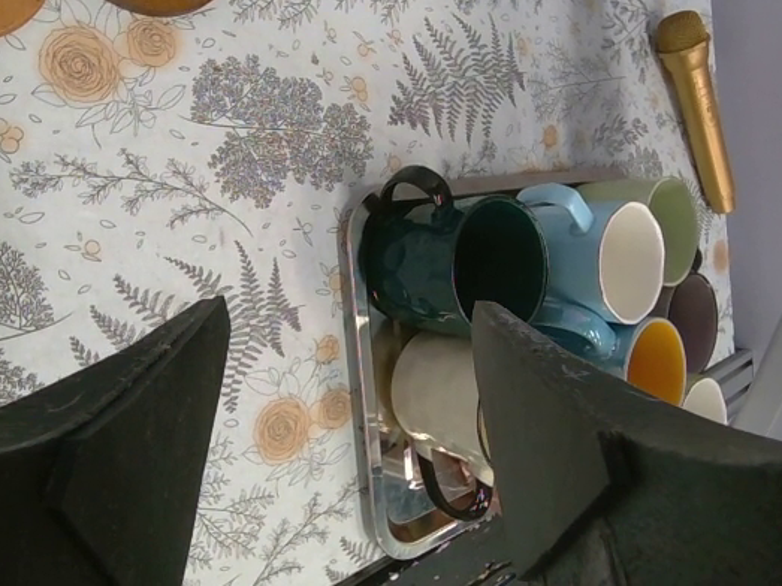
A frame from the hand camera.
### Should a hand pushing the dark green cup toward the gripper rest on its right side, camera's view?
yes

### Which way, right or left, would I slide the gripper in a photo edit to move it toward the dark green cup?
right

